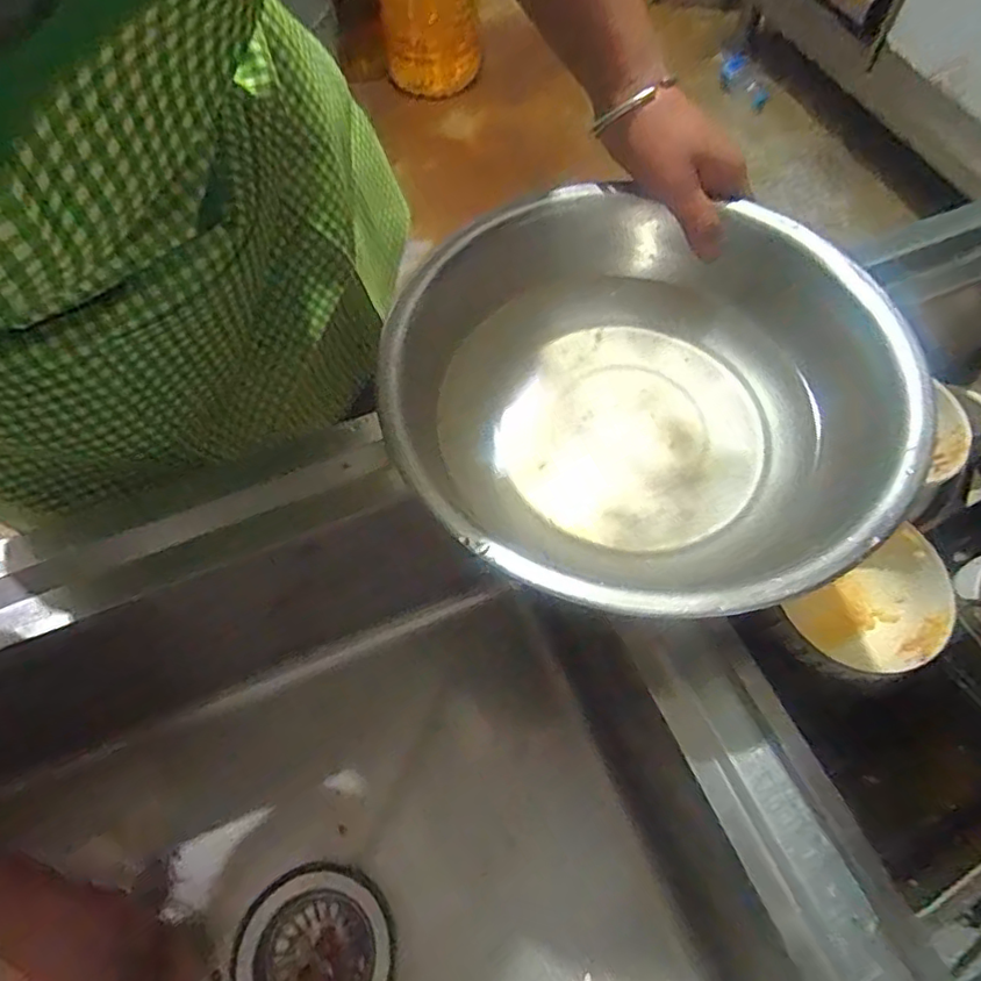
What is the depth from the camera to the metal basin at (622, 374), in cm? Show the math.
Edges: (379, 399), (936, 399)
Physical size across the view ≈ 32.3 cm
Size in pixels = 936 − 379 = 557 px
Focal length ≈ 650 px
Depth = focal length × physical size / size in pixels = 650 × 32.3 / 557 = 37.7 cm
